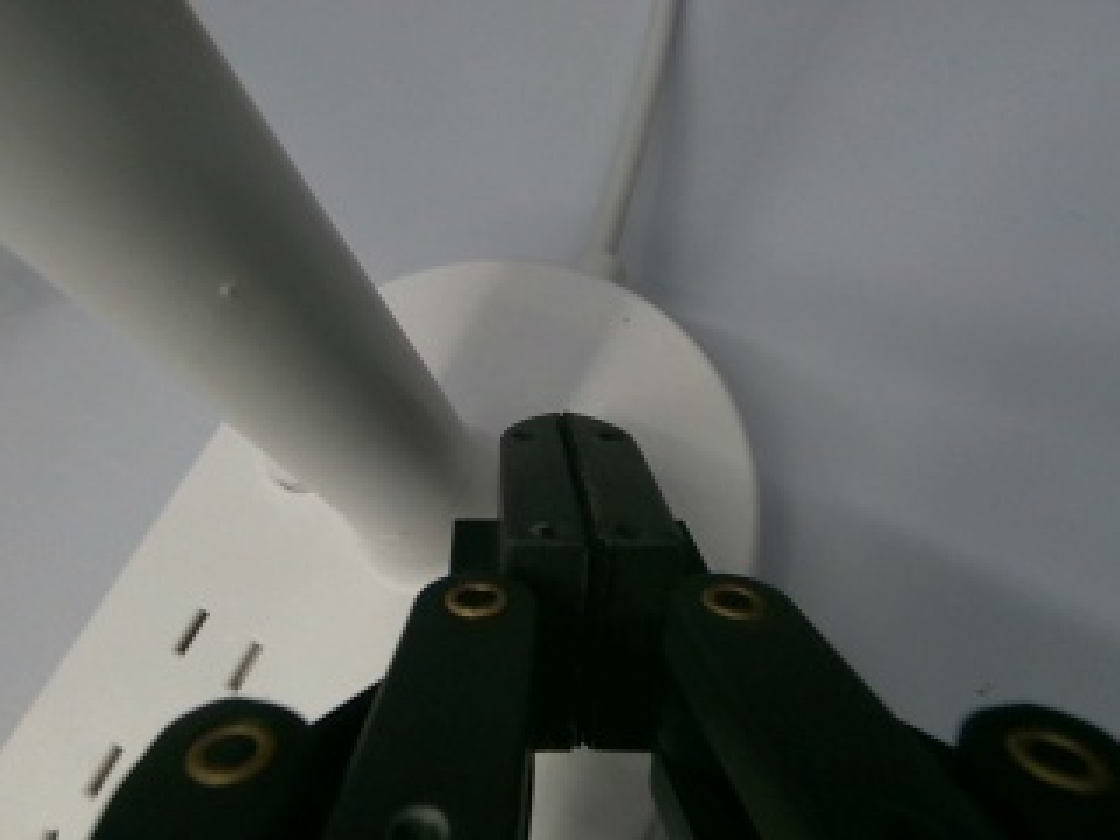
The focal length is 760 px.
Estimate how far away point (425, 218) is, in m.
0.19
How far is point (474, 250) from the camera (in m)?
0.18
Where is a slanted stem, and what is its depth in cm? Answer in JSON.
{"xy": [145, 225], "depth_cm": 5.4}
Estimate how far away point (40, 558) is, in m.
0.18
